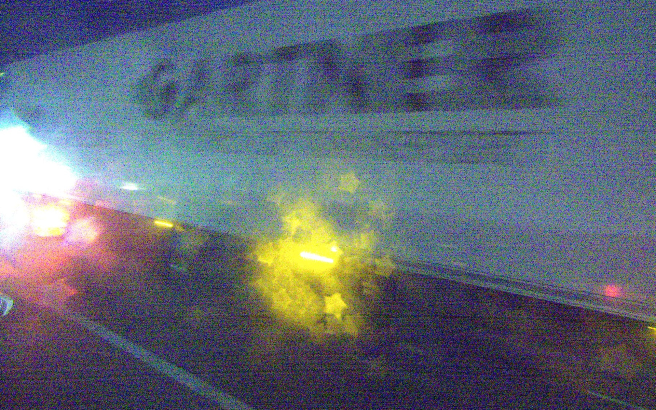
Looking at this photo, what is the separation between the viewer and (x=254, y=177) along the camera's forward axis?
4.15m

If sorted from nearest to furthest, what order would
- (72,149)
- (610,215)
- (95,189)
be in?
(610,215) < (95,189) < (72,149)

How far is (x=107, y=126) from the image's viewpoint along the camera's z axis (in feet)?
19.4

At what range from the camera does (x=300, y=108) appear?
3855 millimetres

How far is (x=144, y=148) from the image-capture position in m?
5.31

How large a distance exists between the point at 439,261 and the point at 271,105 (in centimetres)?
260

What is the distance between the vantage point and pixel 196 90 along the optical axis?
4.76m

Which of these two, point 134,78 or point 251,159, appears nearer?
point 251,159

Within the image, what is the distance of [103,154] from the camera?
5.90 metres

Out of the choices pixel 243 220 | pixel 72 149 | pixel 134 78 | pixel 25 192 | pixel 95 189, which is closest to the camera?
pixel 243 220

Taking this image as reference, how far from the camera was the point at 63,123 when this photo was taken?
6710mm

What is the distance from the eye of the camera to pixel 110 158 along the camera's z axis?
5809 millimetres

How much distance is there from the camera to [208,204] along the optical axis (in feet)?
14.8

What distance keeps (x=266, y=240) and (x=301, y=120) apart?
4.59ft

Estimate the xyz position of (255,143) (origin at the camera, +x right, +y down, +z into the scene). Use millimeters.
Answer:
(-913, -843, 4175)

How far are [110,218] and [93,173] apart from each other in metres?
0.94

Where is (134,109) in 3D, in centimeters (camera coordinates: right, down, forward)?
(-319, -165, 551)

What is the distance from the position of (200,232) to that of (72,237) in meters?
4.16

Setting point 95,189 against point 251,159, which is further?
point 95,189

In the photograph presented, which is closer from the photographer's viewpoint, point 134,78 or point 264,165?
point 264,165

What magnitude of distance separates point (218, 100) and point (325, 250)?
243cm

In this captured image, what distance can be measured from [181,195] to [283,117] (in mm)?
1967

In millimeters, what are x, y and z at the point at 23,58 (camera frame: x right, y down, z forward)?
(-7207, -3524, 7941)
